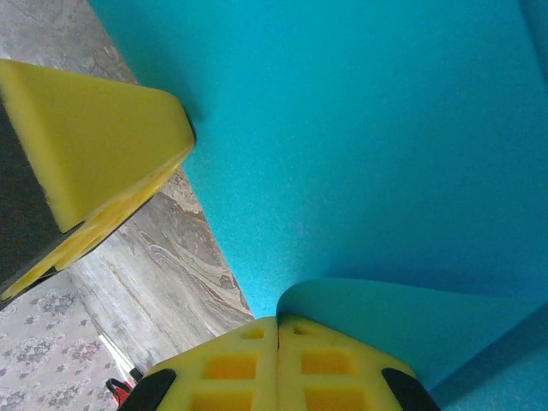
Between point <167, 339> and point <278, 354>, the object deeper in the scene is point <167, 339>.
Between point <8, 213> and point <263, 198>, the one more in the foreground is point <8, 213>.
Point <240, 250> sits 10.9 centimeters from the camera.
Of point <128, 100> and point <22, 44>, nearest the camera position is point <128, 100>.
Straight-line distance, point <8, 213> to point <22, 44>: 17.3 centimeters.
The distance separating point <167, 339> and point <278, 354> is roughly 20.6 centimeters.
